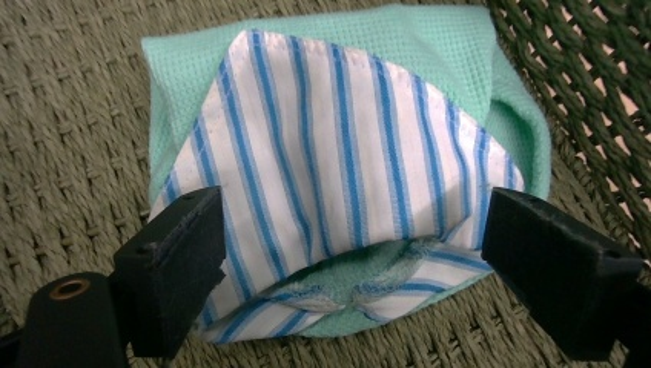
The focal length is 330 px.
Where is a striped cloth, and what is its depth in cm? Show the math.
Pixel: (349, 160)
Edge pixels: (183, 146), (466, 280)
Size in the image = √((466 − 183)² + (280 − 146)²) = 313 px
Physical size ≈ 11.0 cm
Depth = focal length × physical size / size in the image = 330 × 11.0 / 313 = 11.6 cm
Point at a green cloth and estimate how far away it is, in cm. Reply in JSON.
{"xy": [435, 40], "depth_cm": 13.6}
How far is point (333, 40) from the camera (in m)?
0.128
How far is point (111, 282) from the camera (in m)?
0.064
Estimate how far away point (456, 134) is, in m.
0.119
